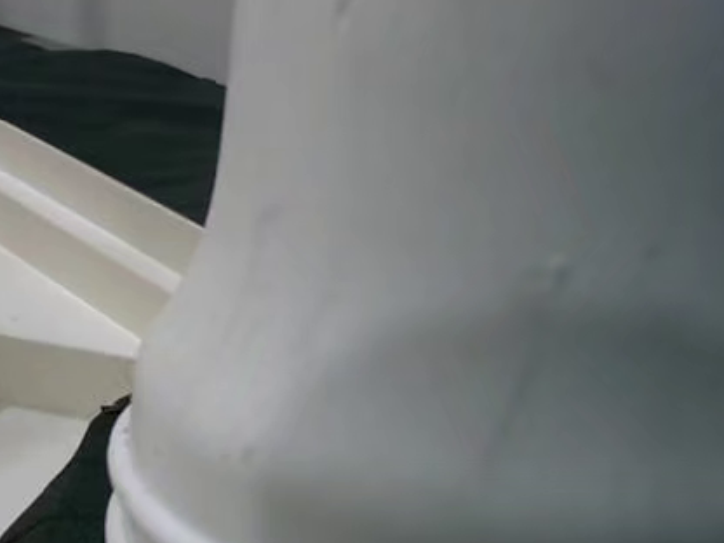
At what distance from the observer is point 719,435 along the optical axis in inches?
2.46

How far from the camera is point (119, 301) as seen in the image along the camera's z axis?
0.307 metres

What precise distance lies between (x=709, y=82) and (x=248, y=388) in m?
0.046

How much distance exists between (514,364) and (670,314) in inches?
0.56

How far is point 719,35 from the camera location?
0.058 meters

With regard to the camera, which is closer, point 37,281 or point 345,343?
point 345,343

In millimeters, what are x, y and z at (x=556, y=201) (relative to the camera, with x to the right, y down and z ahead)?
(16, -6, 58)

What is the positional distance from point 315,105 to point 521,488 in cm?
3.6

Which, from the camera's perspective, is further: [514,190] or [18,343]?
[18,343]

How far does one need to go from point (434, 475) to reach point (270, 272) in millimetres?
23

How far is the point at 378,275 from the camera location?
0.061m

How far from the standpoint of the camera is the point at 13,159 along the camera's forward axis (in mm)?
388

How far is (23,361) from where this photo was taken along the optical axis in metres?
0.253

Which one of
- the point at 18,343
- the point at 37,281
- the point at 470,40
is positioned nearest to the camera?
the point at 470,40

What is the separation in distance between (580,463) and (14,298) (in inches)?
12.04

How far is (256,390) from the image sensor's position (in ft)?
0.204

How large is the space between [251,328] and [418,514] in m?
0.022

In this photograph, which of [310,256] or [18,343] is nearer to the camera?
[310,256]

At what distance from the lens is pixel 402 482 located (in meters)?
0.056

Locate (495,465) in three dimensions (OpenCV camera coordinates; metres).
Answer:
(0.011, 0.016, 0.057)

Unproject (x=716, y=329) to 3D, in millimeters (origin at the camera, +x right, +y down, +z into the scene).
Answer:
(31, 5, 64)

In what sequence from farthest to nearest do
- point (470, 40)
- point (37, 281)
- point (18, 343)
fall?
1. point (37, 281)
2. point (18, 343)
3. point (470, 40)

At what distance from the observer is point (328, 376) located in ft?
0.198
